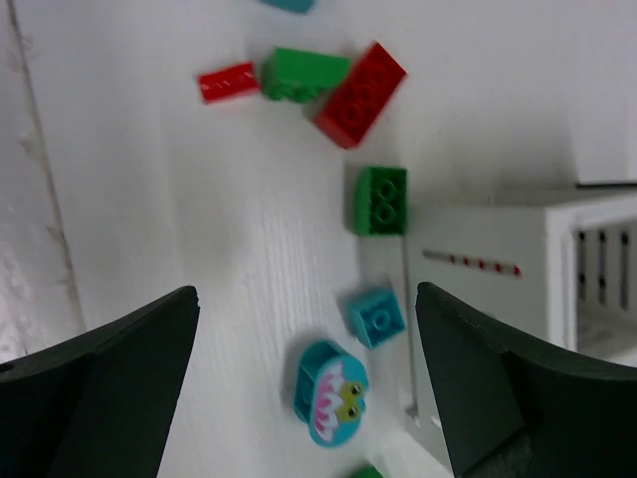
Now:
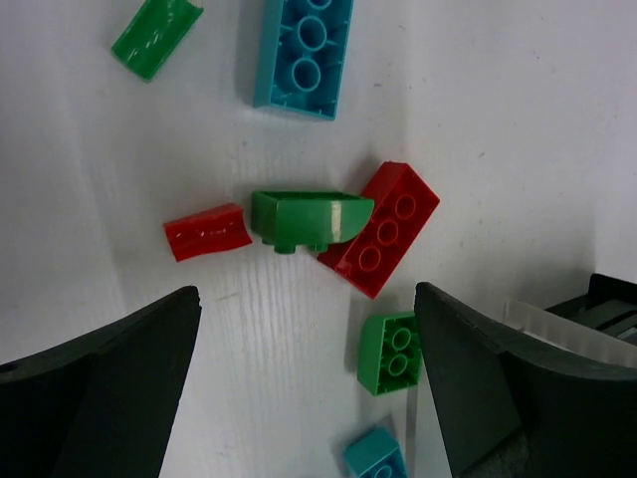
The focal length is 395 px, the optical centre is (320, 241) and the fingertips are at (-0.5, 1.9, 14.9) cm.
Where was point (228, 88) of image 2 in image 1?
out of view
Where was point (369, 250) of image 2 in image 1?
[350, 106]
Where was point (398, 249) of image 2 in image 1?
[374, 109]
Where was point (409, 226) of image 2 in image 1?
[383, 92]
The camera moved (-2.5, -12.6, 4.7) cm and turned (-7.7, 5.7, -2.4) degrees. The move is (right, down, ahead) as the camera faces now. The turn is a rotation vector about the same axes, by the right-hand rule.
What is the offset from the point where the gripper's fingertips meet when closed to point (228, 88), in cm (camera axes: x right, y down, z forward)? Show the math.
Match in image 1: out of view, so can't triangulate
Depth ~ 16.7 cm
Right of the camera = (x - centre x) * depth / focal length = (228 - 320) * 16.7 / 395 = -3.9 cm
Down from the camera = (y - centre y) * depth / focal length = (88 - 241) * 16.7 / 395 = -6.5 cm
From the fingertips = (right, down, depth) - fingertips = (-3.9, -6.5, 16.7) - (-0.5, 1.9, 14.9) = (-3.4, -8.4, 1.8) cm
Between the fingers? no
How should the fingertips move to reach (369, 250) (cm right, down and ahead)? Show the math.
Match in image 1: (350, 106)
Lens distortion: small
Without the rotation = (350, 106) rotated by (7.7, -5.7, 2.4) degrees = (318, 45)
Parallax in y = 45 - 250 = -205 px
Pixels from centre = 45 - 241 = -196 px
Depth = (focal length * move down - pixels from centre * move ahead) / parallax = (395 * (-12.6) - (-196) * 4.7) / (-205) = (-4977 - (-921.2)) / (-205) = -4055.8 / (-205) = 19.8 cm
Right of the camera = (x - centre x) * depth / focal length = (369 - 320) * 19.8 / 395 = 2.5 cm
Down from the camera = (y - centre y) * depth / focal length = (250 - 241) * 19.8 / 395 = 0.5 cm
From the fingertips = (right, down, depth) - fingertips = (2.5, 0.5, 19.8) - (-0.5, 1.9, 14.9) = (3.0, -1.4, 4.9) cm
Between the fingers? no
